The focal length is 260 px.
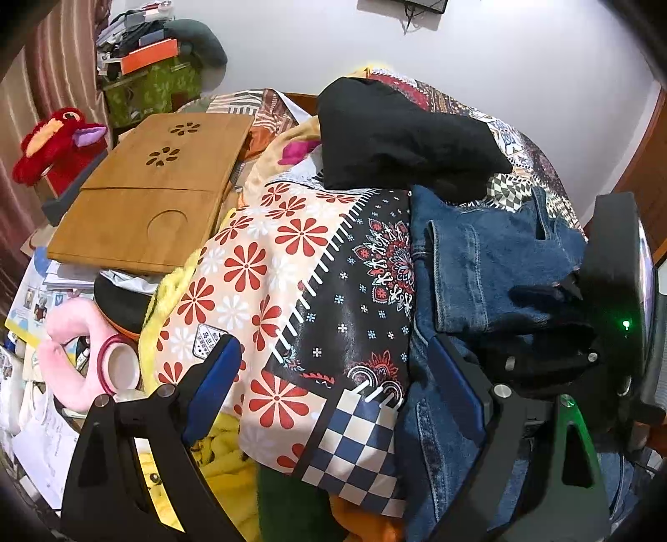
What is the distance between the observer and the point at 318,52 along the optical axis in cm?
97.9

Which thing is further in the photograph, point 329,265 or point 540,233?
point 540,233

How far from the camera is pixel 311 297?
0.17 metres

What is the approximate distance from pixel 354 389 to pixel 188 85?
154.0 cm

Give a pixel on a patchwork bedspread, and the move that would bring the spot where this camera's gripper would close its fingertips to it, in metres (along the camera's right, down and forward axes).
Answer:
[291, 267], offset (-0.031, -0.037, 0.052)

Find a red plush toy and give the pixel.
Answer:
(54, 146)

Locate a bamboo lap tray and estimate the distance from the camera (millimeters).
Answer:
[154, 192], 344 millimeters

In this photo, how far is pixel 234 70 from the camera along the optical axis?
3.416 feet

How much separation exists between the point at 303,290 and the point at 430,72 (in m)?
1.47

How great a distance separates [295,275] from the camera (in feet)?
0.59

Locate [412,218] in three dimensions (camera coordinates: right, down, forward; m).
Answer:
(0.079, -0.053, 0.252)

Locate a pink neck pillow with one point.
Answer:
(70, 355)

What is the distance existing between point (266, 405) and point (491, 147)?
36.3 cm

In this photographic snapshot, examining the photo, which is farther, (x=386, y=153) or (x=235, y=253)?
(x=386, y=153)

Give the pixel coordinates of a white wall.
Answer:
[458, 54]

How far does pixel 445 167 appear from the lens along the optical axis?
28.2 centimetres

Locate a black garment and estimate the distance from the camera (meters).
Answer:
(399, 133), 0.261 meters

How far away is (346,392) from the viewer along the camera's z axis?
0.466 feet

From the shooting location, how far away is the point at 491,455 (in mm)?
42

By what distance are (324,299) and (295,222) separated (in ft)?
0.24

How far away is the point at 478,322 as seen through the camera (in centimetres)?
16.9

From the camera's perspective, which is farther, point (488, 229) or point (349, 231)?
point (488, 229)

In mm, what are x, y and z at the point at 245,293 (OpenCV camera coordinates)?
(-68, 17, 185)
